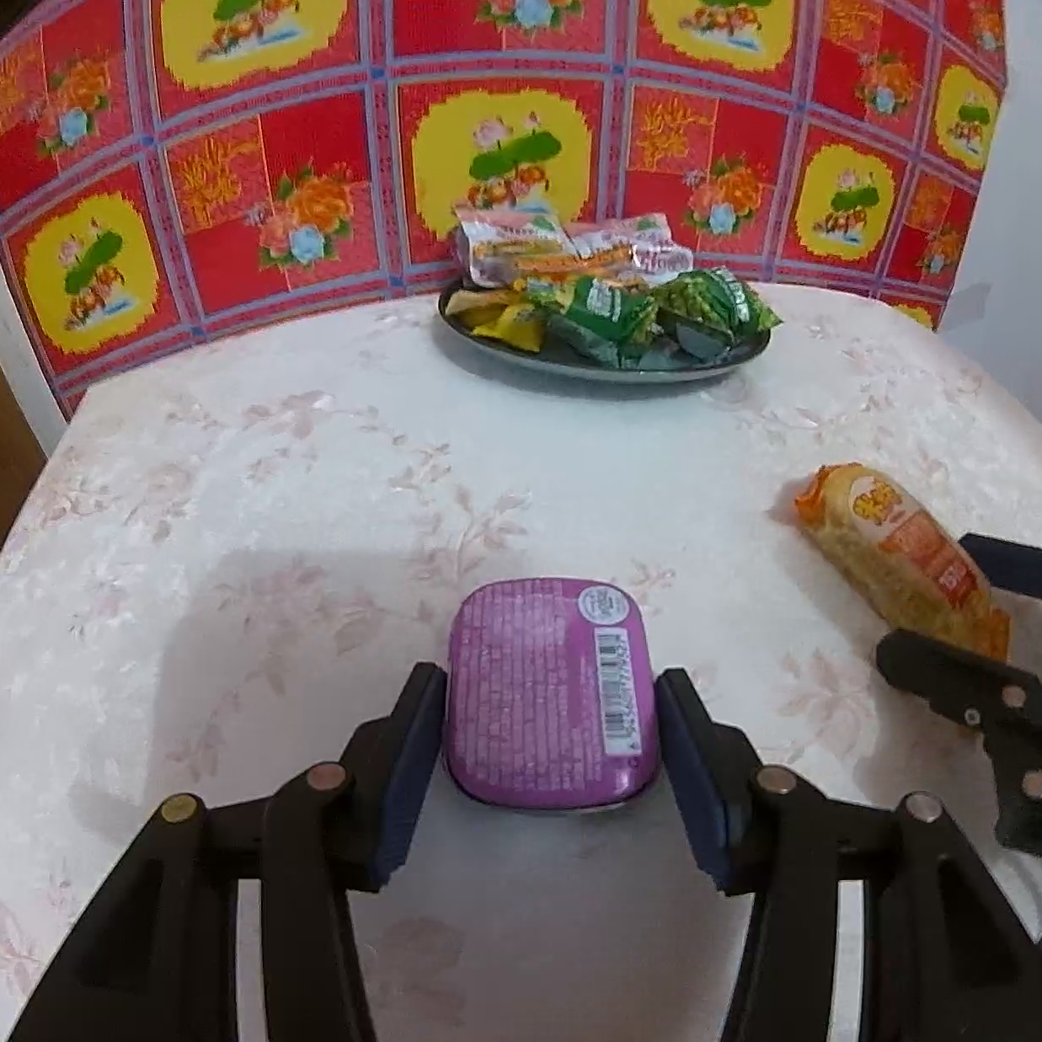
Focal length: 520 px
the purple tin at (550, 713) - width: 4.5 centimeters
